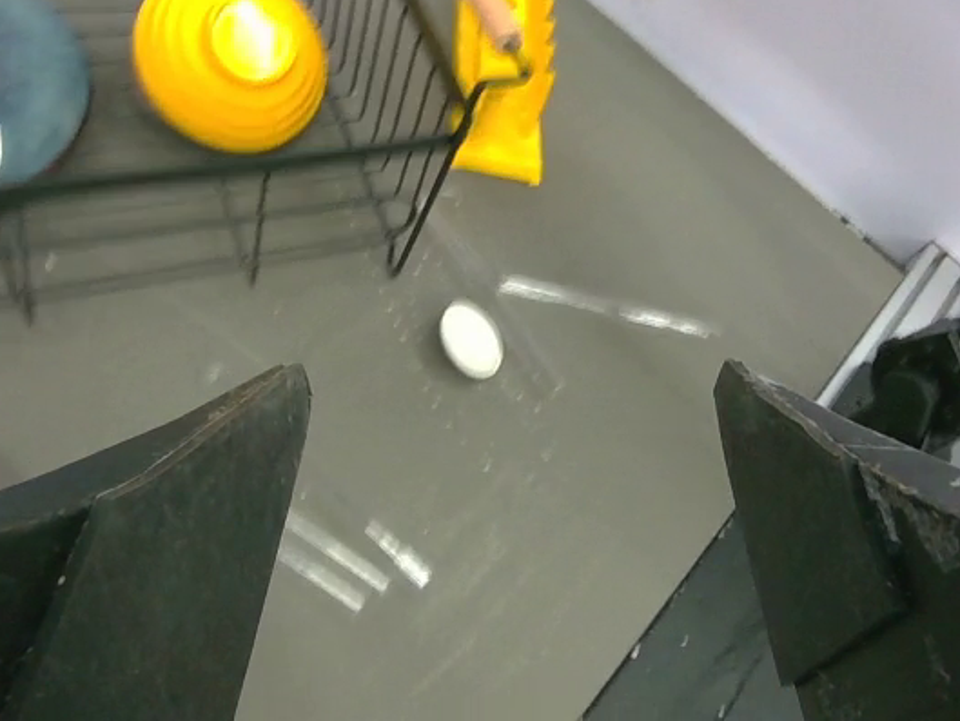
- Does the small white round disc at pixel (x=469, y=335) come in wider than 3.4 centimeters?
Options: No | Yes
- Yes
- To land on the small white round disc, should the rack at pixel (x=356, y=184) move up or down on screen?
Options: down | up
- down
